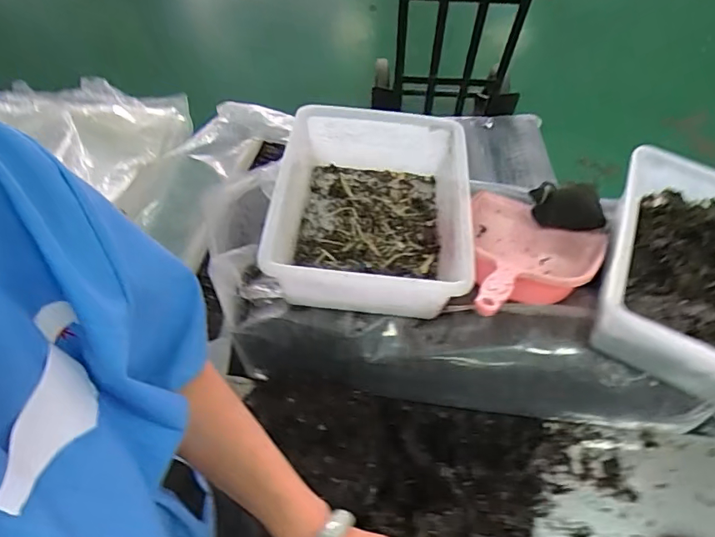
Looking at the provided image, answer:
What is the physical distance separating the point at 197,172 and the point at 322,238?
1.599ft

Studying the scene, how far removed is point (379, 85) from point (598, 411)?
5.014 ft

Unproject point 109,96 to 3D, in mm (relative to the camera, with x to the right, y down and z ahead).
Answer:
(-977, -678, 2021)

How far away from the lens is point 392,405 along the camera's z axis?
79.2 cm

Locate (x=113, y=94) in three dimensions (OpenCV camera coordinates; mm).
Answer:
(-964, -687, 2027)

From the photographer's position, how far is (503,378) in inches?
29.00

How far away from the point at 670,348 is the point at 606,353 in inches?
3.55

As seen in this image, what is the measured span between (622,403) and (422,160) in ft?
1.604

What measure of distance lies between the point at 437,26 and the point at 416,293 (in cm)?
133.4

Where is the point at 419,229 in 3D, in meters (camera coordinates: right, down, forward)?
(0.100, -0.063, 0.828)

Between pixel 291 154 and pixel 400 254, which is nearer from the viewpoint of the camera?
pixel 400 254

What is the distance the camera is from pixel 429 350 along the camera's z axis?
73.5 centimetres

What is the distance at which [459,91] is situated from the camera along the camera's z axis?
74.03 inches

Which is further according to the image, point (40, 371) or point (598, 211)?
point (598, 211)

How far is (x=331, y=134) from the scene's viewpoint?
2.903 ft

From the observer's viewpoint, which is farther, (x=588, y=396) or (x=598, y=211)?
(x=598, y=211)

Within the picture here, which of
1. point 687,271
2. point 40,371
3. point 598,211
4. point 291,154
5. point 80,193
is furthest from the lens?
point 291,154

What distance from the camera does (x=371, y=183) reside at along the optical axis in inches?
35.08

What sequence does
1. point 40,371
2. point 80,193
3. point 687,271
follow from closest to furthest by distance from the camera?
point 40,371 < point 80,193 < point 687,271

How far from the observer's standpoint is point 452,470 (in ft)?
2.398

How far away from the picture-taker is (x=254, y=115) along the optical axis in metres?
0.990

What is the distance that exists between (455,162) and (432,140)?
56 millimetres

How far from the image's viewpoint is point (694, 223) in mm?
770
